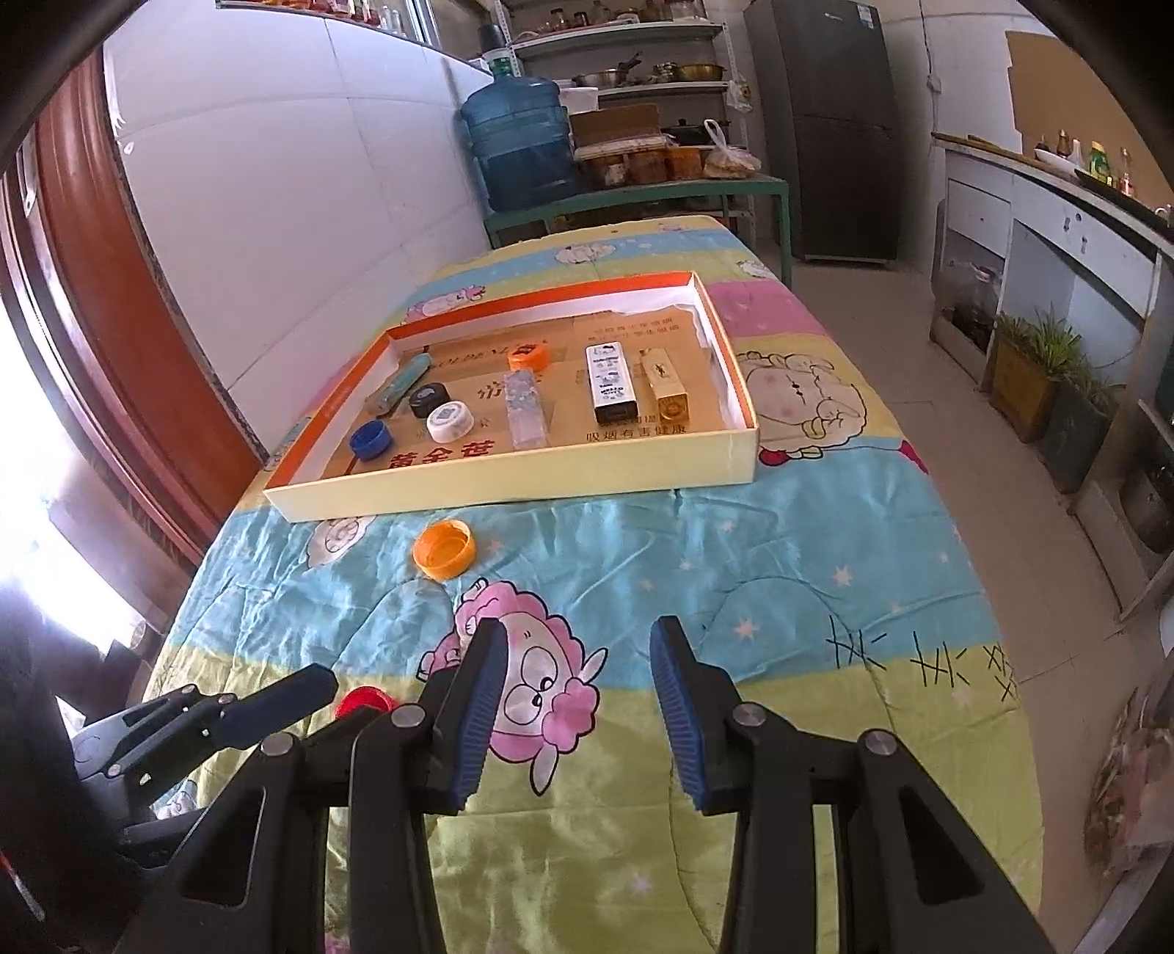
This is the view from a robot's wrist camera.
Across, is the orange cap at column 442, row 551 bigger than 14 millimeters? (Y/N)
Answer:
Y.
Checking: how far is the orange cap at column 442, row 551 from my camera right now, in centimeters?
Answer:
21.3 centimeters.
